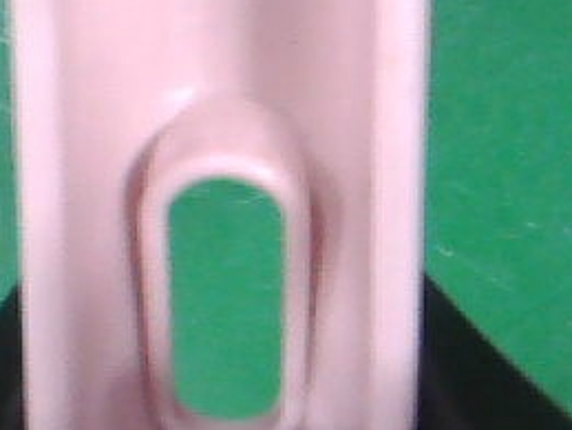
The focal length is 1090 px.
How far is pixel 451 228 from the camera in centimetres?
22.4

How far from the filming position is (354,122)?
100 mm

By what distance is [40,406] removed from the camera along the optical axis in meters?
0.086

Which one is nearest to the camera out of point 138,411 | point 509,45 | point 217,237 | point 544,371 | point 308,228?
point 138,411

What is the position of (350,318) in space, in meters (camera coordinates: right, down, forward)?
(0.006, 0.009, 0.101)

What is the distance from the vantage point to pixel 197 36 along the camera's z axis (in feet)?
0.351

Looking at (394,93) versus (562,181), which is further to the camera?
(562,181)

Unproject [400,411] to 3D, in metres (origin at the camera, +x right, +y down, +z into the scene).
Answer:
(0.009, 0.015, 0.088)

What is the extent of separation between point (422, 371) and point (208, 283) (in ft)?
0.441

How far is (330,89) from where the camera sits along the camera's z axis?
10.2cm

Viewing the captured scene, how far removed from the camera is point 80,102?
0.320ft

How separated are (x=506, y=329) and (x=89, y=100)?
0.161m

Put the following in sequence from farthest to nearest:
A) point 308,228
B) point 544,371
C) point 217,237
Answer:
point 544,371, point 217,237, point 308,228

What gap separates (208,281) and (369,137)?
128 millimetres

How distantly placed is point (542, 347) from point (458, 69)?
0.075 metres

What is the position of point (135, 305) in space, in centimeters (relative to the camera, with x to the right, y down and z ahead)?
(-1.5, 0.9, 11.1)

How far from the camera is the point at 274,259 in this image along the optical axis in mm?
218

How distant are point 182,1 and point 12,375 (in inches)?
1.55

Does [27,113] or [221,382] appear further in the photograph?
[221,382]

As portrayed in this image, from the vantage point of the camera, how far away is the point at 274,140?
10.6 centimetres

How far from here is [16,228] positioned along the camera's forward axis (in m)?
0.234
